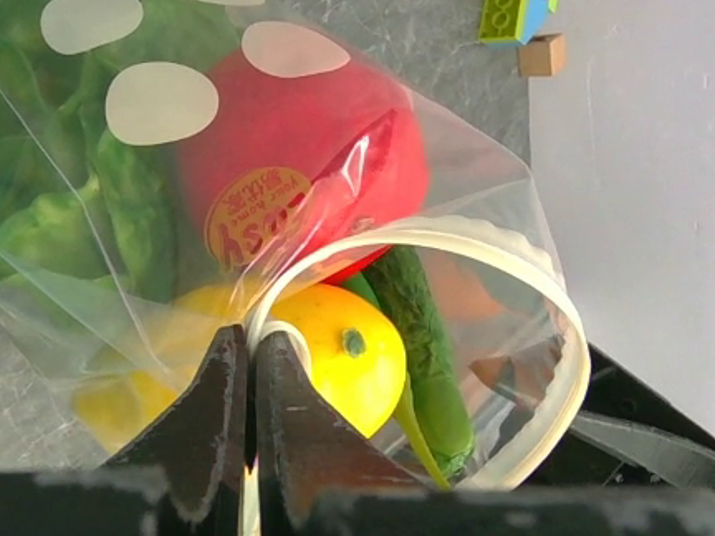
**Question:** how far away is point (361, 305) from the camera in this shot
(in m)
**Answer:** I'd estimate 0.181 m.

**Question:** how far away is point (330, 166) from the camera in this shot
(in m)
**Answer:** I'd estimate 0.165 m.

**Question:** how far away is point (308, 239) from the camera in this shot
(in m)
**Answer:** I'd estimate 0.156 m.

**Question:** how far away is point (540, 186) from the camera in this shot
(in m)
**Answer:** I'd estimate 0.741 m.

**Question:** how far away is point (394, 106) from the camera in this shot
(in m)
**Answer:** I'd estimate 0.182 m.

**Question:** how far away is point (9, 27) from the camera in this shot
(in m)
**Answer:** I'd estimate 0.196 m.

